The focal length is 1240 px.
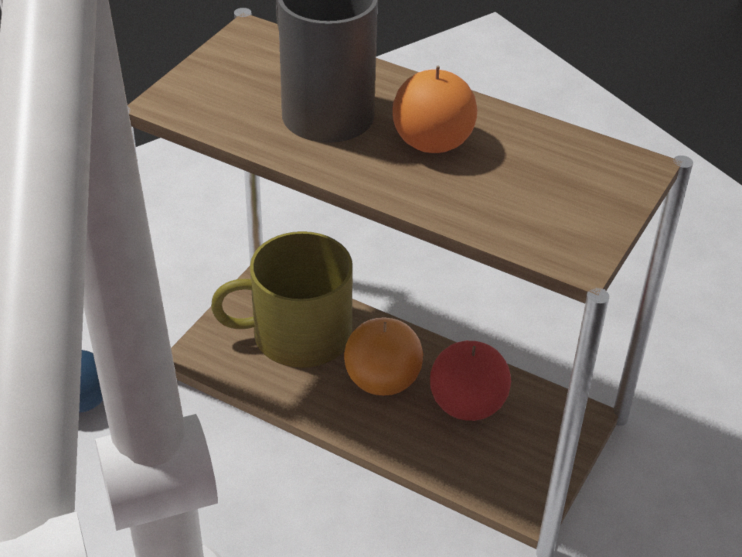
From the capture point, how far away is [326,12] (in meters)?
0.90

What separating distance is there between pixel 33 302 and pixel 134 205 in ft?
0.65

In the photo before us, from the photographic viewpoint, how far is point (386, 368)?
1.05 meters

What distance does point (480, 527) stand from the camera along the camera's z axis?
3.304ft

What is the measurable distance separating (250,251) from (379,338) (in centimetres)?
21.0

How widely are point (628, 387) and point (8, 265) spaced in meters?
0.64

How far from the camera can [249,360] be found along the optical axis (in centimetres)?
112.0

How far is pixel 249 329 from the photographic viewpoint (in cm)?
114.8

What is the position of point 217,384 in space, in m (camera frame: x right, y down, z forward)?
(-0.136, 0.094, 1.098)

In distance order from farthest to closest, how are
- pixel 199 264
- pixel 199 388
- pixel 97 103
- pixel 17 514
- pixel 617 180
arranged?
1. pixel 199 264
2. pixel 199 388
3. pixel 617 180
4. pixel 97 103
5. pixel 17 514

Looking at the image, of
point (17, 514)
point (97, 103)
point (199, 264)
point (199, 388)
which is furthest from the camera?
point (199, 264)

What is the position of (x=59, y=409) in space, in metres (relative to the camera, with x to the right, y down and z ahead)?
(-0.133, 0.056, 0.529)

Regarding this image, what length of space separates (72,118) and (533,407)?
1.951ft

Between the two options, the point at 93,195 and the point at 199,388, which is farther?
the point at 199,388

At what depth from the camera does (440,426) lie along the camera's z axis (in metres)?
1.07

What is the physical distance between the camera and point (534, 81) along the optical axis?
1.47 m

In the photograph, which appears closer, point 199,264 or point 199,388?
point 199,388

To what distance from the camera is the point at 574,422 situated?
86.7cm

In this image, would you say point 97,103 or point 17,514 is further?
point 97,103

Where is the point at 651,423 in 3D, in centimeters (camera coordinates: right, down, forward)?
(24.8, 12.8, 109.1)

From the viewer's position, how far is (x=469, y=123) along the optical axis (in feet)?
2.85

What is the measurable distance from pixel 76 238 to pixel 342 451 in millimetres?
515

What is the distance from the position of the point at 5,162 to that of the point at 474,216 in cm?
35.8
